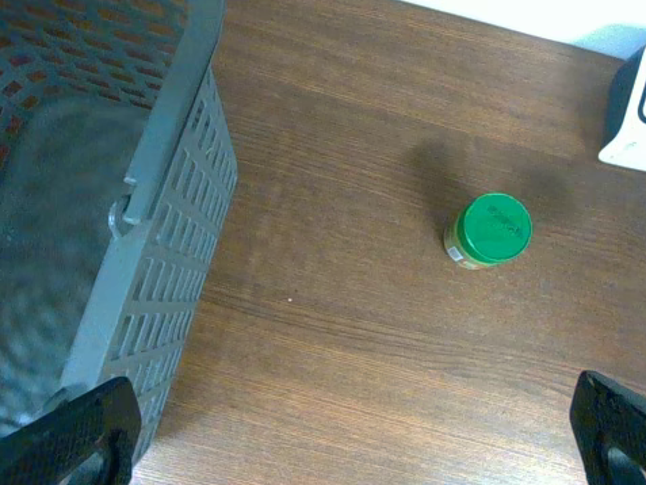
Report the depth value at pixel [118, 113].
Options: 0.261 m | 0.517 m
0.517 m
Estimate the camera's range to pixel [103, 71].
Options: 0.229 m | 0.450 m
0.450 m
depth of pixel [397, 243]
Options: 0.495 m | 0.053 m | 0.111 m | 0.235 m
0.495 m
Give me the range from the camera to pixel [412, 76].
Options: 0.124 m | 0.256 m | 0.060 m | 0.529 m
0.529 m
